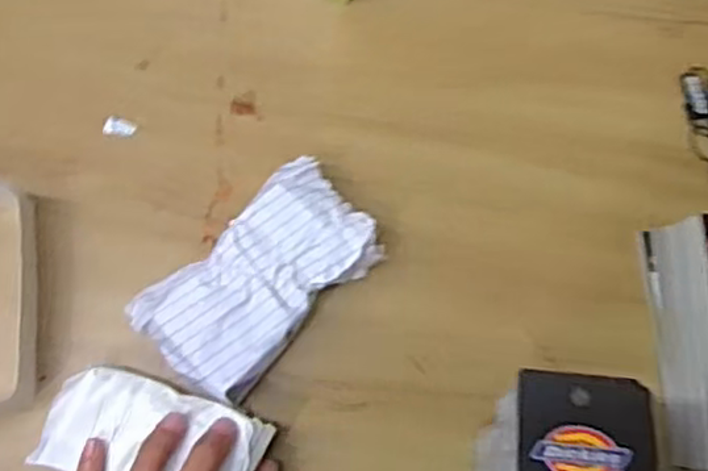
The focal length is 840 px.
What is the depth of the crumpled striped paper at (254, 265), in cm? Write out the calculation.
Edge pixels: (172, 373), (347, 201)
Real size ≈ 12.7 cm
Apparent size = sqrt((347 - 172)^2 + (373 - 201)^2) = 245 px
Depth = focal length * real size / apparent size = 840 * 12.7 / 245 = 43.5 cm
